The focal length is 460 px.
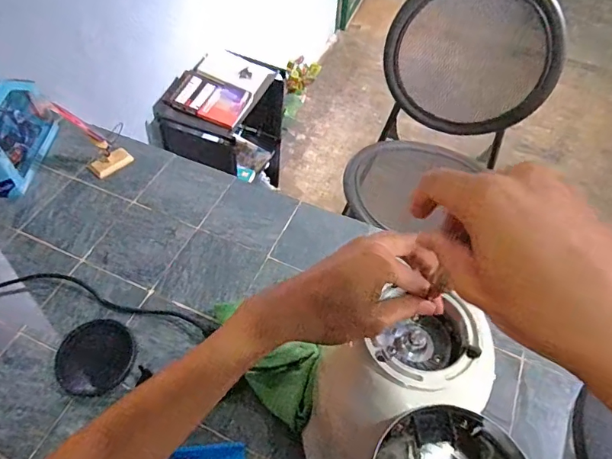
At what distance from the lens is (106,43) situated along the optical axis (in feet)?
4.34

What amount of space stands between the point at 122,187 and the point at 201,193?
16.7cm

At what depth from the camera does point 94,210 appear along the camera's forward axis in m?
0.90

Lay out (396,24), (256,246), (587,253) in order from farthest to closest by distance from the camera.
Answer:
(396,24) → (256,246) → (587,253)

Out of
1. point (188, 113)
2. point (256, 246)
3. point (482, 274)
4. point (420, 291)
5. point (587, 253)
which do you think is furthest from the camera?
point (188, 113)

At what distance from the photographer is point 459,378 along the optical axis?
1.232 ft

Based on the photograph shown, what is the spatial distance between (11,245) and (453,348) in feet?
2.64

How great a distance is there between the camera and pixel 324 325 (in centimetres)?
34.2

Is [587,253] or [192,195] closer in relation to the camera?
[587,253]

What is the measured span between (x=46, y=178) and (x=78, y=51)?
48.7 cm

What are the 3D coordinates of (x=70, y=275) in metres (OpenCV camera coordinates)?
(-0.422, 0.082, 0.804)

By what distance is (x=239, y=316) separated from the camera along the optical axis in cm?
36.1

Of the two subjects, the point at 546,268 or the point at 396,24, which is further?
the point at 396,24

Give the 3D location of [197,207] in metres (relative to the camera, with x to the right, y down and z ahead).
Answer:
(-0.218, -0.045, 0.905)

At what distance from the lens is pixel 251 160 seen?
72.19 inches

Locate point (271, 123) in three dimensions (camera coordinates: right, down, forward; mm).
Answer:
(-135, -411, 1770)

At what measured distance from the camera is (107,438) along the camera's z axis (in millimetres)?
344

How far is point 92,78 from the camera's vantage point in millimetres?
1308

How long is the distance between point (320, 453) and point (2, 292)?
0.60 metres

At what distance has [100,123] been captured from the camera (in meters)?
1.34

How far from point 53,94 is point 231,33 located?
3.878ft

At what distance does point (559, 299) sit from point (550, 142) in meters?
2.74

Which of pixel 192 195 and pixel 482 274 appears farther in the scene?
pixel 192 195
